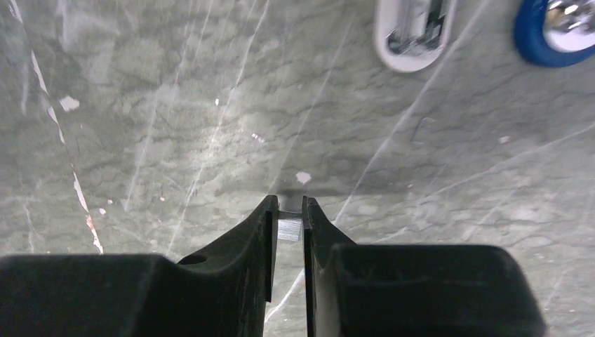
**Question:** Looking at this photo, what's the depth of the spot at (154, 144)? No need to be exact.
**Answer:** Roughly 15 cm.

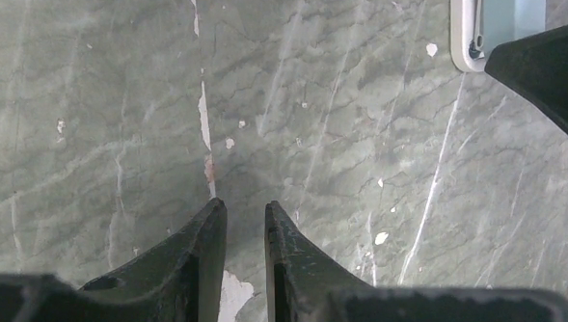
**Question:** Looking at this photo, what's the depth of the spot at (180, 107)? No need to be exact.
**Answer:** Roughly 15 cm.

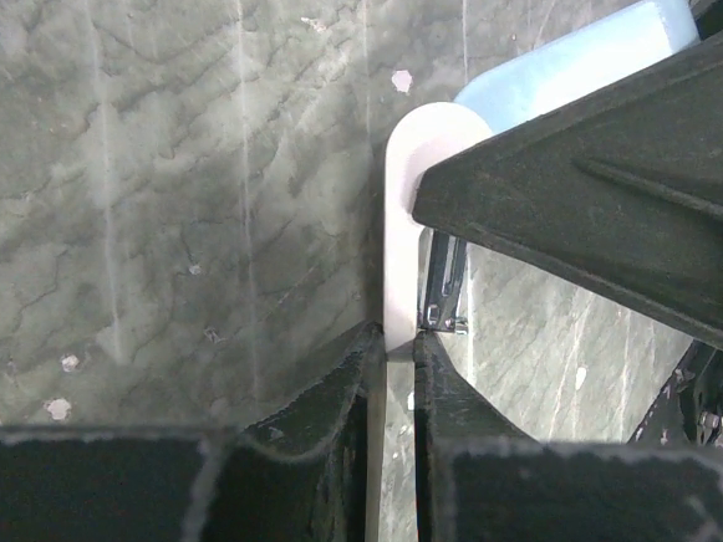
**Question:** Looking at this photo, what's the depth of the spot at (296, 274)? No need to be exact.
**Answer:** Roughly 14 cm.

